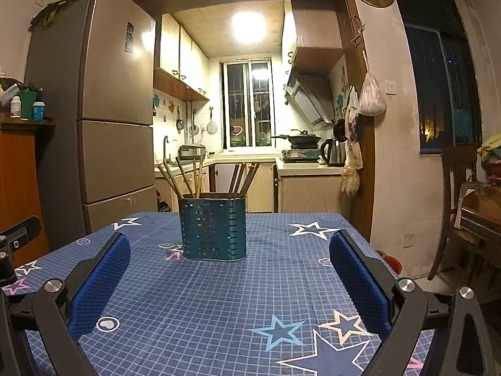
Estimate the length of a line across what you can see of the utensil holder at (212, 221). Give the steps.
True size ≈ 14.0 cm
Edge pixels: (181, 227), (245, 226)
Size in the image = √((245 − 181)² + (227 − 226)²) = 64 px
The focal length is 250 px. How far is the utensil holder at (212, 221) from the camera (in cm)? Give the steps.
Distance = focal length × true size ÷ size in the image = 250 × 14.0 ÷ 64 = 54.7 cm
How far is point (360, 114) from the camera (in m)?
1.339
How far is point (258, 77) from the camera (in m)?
3.633
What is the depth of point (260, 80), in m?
3.635
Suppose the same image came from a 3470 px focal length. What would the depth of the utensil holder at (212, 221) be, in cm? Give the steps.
Distance = focal length × true size ÷ size in the image = 3470 × 14.0 ÷ 64 = 759.1 cm
